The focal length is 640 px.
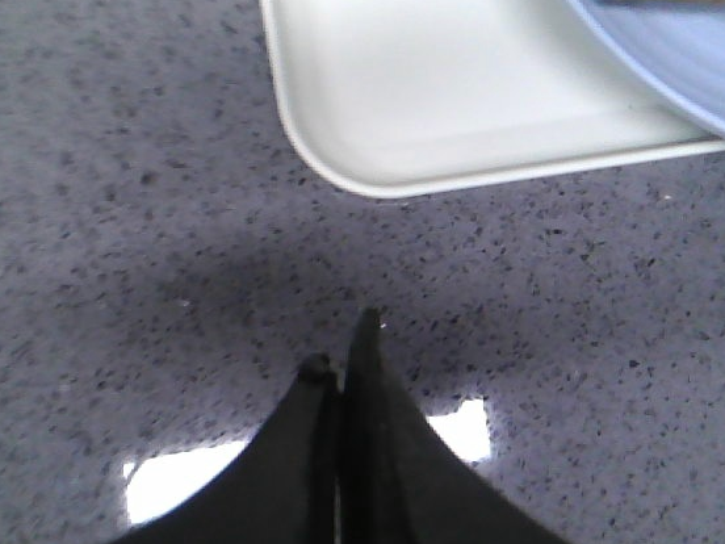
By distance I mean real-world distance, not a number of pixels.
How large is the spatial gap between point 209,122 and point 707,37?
17.3 cm

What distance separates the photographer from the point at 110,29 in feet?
0.71

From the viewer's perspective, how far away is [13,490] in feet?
0.69

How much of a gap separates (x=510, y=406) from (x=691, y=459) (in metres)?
0.06

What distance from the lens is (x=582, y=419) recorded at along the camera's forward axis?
22.0 centimetres

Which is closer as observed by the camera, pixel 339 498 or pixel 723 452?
pixel 339 498

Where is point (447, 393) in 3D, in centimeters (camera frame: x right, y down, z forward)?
(2.8, 4.1, 21.8)

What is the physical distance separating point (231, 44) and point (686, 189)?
16.3cm

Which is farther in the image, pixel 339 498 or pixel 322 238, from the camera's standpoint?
pixel 322 238

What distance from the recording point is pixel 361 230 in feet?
0.71

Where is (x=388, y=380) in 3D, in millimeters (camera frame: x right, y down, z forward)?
(4, 18, 109)

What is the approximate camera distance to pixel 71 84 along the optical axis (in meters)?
0.21

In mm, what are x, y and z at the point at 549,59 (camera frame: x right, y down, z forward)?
(64, -73, 221)

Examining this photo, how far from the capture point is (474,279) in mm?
220

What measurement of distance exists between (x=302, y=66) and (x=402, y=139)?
4.2 cm

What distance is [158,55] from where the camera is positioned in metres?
0.22

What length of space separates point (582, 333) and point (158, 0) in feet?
0.60

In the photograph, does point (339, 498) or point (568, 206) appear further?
point (568, 206)

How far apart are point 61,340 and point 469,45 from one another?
0.554 ft

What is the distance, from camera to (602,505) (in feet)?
0.72

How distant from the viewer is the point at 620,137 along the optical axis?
0.720 ft
